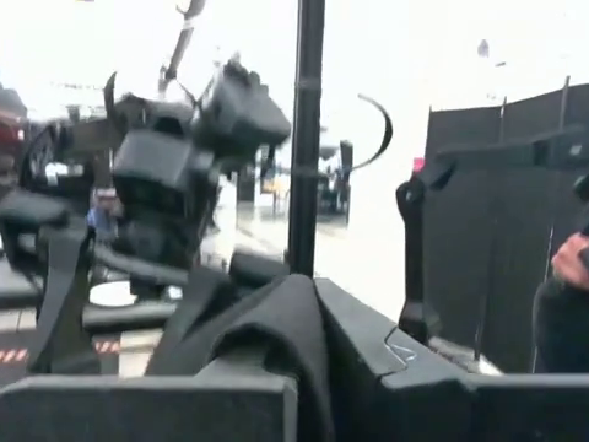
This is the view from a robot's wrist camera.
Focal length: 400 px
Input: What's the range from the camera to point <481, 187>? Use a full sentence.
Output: From the lens, point <481, 187> is about 270.6 centimetres away.
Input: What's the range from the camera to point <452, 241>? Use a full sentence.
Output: From the lens, point <452, 241> is about 286.2 centimetres away.
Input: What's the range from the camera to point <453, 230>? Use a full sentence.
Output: From the lens, point <453, 230> is about 284.7 centimetres away.
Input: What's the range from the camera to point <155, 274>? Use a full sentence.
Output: From the lens, point <155, 274> is about 25.2 centimetres away.
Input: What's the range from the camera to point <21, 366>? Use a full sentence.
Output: From the lens, point <21, 366> is about 228.9 centimetres away.
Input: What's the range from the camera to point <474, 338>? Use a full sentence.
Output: From the lens, point <474, 338> is about 285.6 centimetres away.
